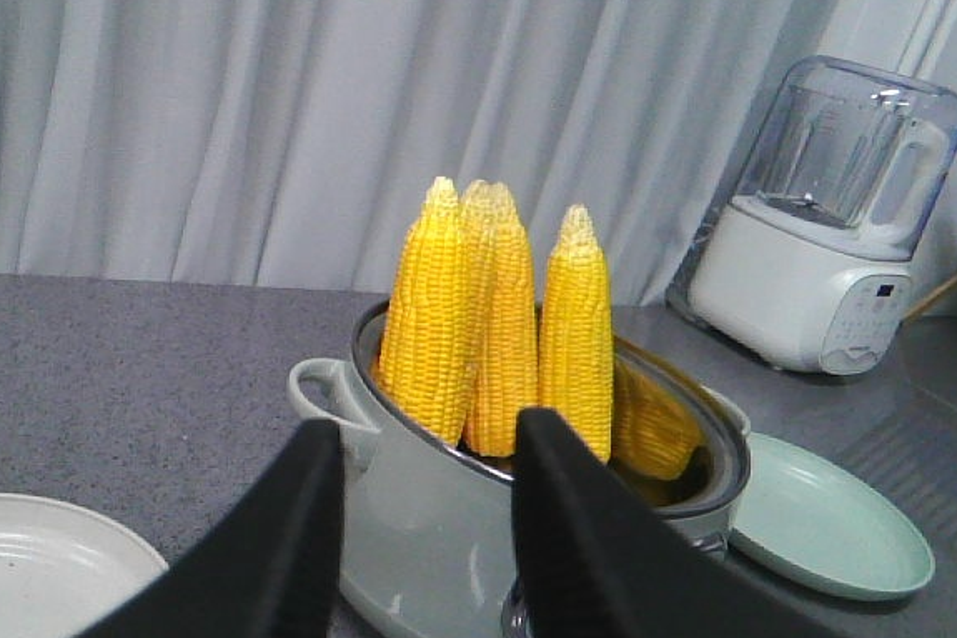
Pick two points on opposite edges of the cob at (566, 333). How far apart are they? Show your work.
Actual span ≈ 4.7 cm
Endpoints: (540, 333), (611, 333)
Span in pixels = 611 - 540 = 71 px
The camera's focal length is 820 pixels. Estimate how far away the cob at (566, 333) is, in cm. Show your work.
Distance from the camera = focal length · actual span / span in pixels = 820 · 4.7 / 71 = 54.3 cm
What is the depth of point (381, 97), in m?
0.795
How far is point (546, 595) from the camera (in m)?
0.098
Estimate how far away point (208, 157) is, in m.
0.748
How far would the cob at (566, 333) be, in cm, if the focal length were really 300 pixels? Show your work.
Distance from the camera = focal length · actual span / span in pixels = 300 · 4.7 / 71 = 19.9 cm
